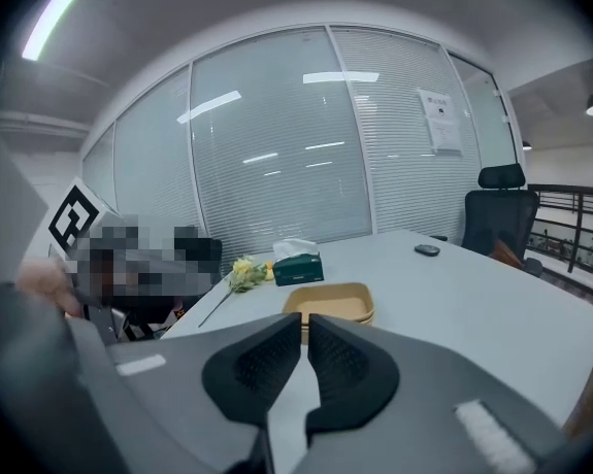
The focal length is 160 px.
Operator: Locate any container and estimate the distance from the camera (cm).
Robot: (330, 302), 34.4 cm
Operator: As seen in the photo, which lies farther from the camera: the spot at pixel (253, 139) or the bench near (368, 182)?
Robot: Not visible
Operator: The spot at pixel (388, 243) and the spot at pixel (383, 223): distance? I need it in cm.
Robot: 25.0
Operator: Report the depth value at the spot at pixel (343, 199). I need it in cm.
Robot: 86.5
